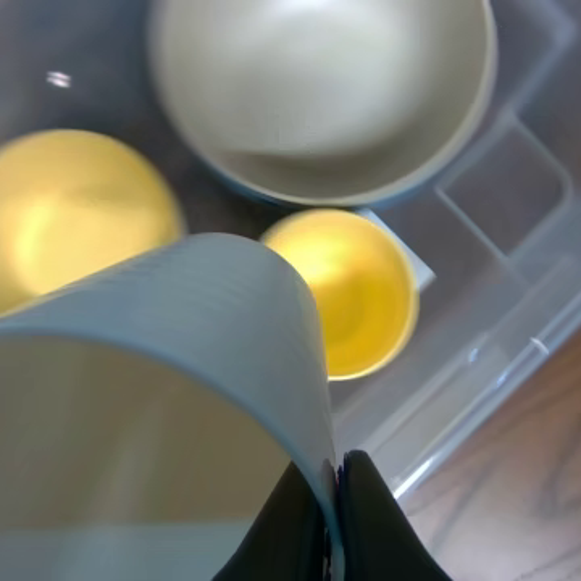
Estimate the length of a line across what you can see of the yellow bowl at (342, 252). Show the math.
Real size ≈ 8.2 cm
Edges: (316, 210), (389, 361)
Size in pixels = √((389 − 316)² + (361 − 210)²) = 168 px
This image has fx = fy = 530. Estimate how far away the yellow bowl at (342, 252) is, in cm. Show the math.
Depth = focal length × real size ÷ size in pixels = 530 × 8.2 ÷ 168 = 25.9 cm
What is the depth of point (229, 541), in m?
0.116
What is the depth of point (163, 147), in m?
0.351
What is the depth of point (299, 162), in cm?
31.3
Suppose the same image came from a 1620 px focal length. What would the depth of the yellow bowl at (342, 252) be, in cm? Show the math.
Depth = focal length × real size ÷ size in pixels = 1620 × 8.2 ÷ 168 = 79.1 cm
